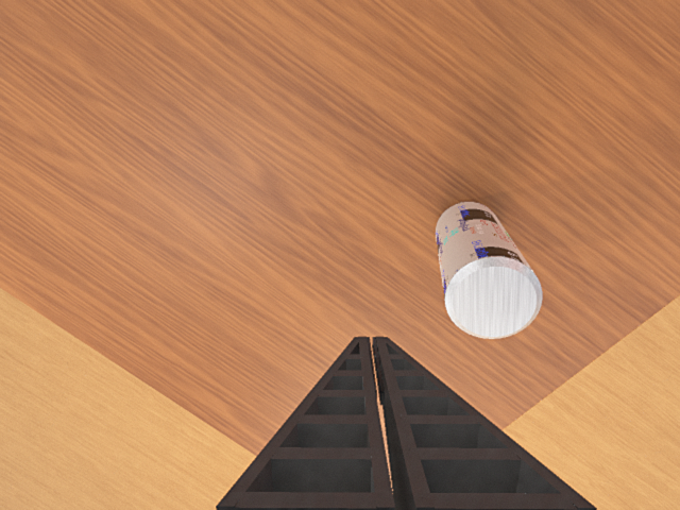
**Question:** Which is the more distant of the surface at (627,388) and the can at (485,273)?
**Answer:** surface at (627,388)

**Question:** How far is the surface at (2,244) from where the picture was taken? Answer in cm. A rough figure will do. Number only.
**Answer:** 44

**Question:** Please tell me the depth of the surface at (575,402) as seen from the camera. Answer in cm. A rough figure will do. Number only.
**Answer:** 140

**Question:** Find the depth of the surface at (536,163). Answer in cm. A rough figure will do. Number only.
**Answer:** 32

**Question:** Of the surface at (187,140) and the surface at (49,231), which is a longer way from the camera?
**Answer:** surface at (49,231)

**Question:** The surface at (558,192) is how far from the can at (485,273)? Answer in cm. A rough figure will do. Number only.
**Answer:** 15

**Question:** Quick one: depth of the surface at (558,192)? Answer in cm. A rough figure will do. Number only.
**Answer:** 32

